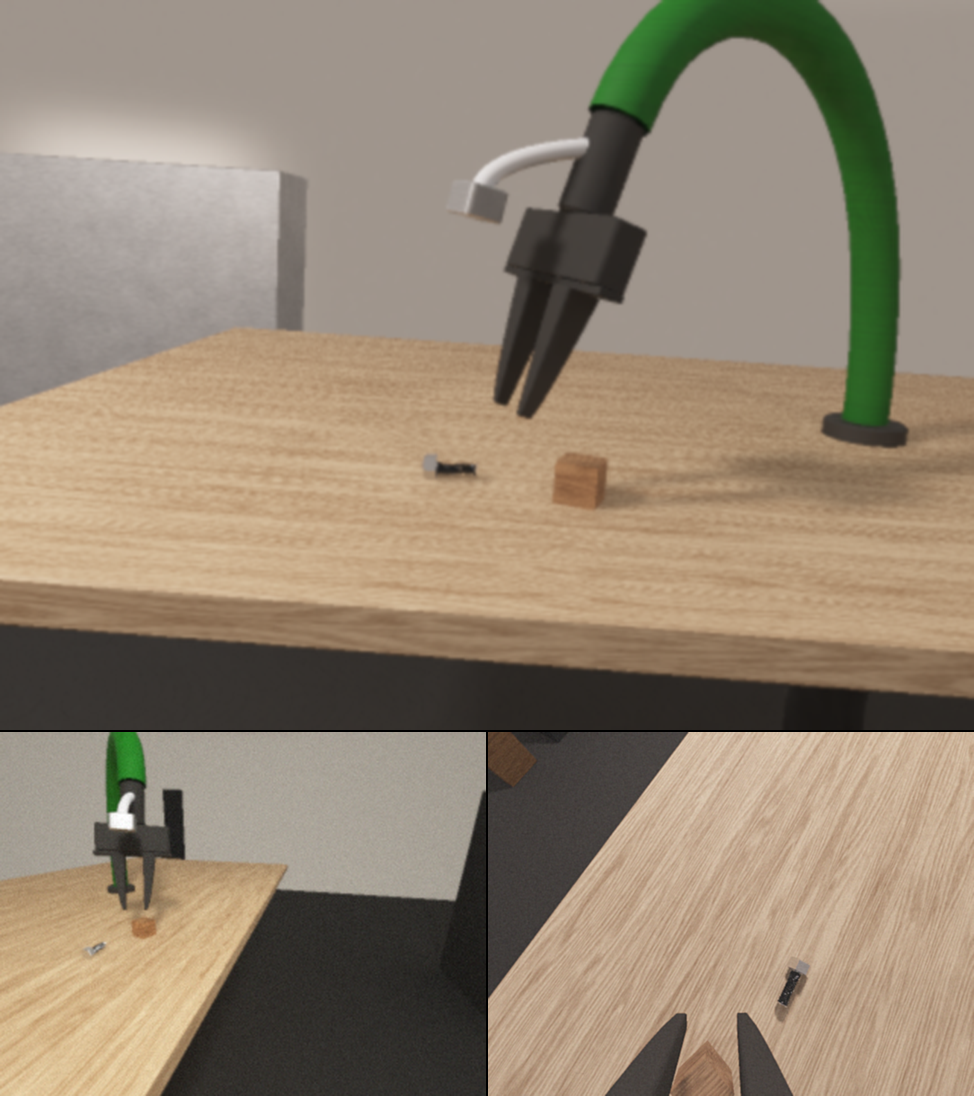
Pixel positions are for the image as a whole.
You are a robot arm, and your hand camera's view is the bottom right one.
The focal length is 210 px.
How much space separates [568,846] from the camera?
1.081 meters

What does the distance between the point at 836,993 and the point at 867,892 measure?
0.113m

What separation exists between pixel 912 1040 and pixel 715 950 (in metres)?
0.211

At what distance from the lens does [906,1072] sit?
19.7cm

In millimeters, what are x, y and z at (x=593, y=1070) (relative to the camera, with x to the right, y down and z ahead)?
(-120, 137, 182)

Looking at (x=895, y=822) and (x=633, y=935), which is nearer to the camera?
(x=633, y=935)

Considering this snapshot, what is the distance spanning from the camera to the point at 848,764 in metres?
0.257

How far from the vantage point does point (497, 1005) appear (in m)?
0.187

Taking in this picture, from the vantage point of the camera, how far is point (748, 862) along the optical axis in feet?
0.741

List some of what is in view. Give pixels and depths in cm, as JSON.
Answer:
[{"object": "bolt", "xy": [795, 975], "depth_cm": 19.3}, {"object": "block", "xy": [703, 1075], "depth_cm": 15.7}]

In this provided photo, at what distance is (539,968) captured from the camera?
0.637ft

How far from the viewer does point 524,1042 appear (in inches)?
7.20

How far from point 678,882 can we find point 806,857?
5.62 inches

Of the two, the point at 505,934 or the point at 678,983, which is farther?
the point at 505,934

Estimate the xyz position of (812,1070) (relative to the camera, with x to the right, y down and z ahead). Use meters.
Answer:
(0.076, 0.144, 0.193)

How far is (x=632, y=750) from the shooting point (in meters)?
1.206

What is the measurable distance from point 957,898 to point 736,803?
27.0 centimetres

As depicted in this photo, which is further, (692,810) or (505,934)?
(505,934)
